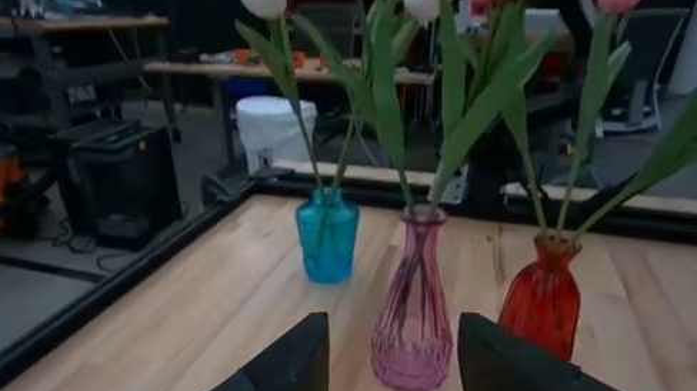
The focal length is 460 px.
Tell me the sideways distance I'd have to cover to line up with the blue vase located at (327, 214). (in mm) left: 43 millimeters
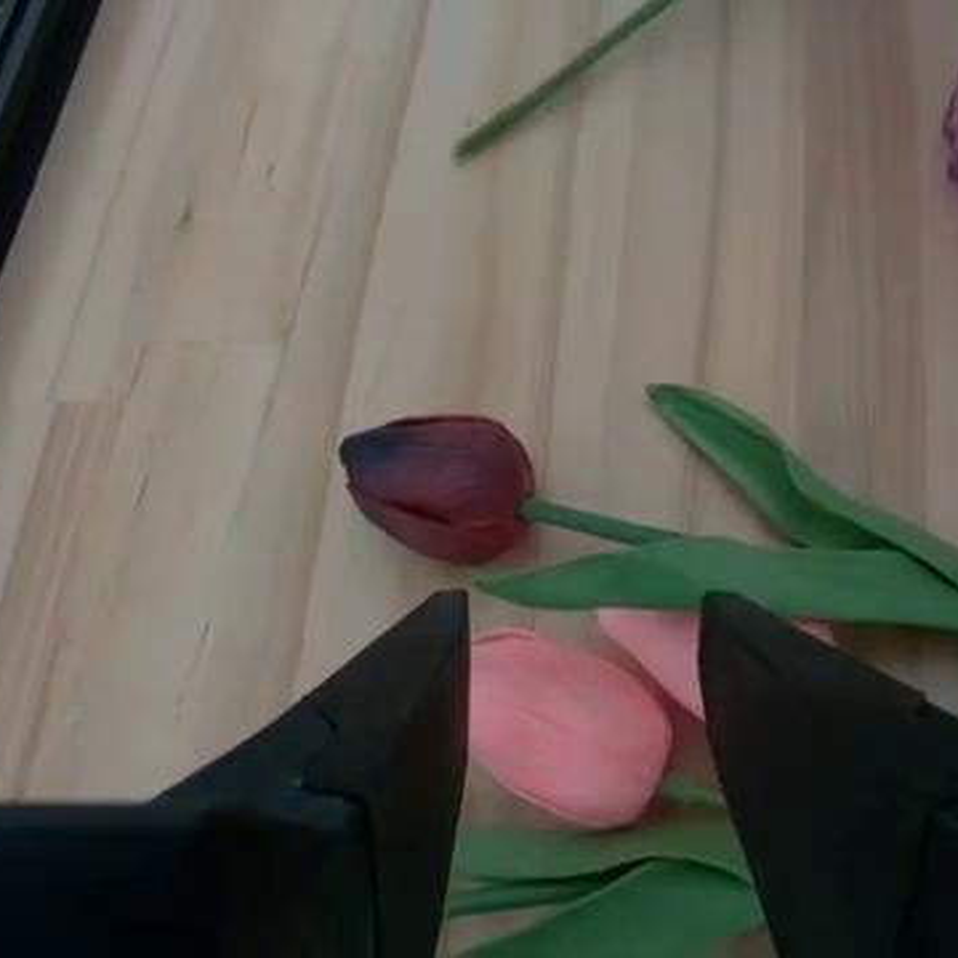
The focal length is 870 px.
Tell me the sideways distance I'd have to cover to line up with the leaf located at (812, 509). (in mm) right: 53 millimeters
